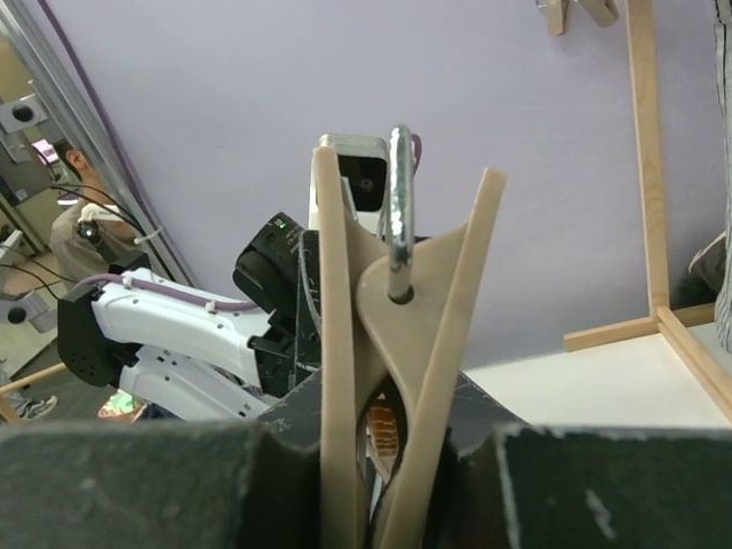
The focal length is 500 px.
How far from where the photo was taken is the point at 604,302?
73.5cm

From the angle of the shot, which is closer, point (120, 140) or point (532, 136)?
point (532, 136)

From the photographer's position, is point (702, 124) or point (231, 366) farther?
point (702, 124)

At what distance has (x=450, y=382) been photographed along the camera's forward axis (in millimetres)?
71

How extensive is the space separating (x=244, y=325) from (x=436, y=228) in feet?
1.245

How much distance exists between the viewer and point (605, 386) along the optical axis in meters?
0.633

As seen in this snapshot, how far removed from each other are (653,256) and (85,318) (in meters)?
0.661

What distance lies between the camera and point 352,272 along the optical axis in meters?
0.082

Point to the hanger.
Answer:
(341,297)

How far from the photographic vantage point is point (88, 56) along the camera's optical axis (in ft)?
2.273

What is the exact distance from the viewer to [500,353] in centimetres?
81.6

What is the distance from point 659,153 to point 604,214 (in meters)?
0.122

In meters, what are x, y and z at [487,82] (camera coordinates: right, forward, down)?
(0.154, 0.614, -0.241)

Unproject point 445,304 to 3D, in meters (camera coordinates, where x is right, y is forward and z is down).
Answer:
(0.013, 0.077, 0.005)

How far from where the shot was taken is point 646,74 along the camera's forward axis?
527 mm

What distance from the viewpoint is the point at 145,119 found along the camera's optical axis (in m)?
0.720

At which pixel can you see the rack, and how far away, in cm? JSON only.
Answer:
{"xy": [652, 172], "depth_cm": 57.5}

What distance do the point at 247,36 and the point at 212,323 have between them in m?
0.403

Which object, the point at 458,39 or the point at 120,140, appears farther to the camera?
the point at 120,140
